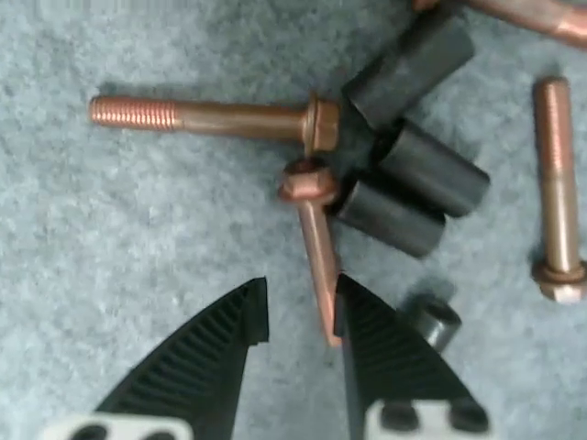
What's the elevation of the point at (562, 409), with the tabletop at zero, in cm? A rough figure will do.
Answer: 0
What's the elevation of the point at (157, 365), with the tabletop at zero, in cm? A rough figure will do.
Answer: 6
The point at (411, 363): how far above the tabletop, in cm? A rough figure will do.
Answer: 6
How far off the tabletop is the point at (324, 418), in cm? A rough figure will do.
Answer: 0
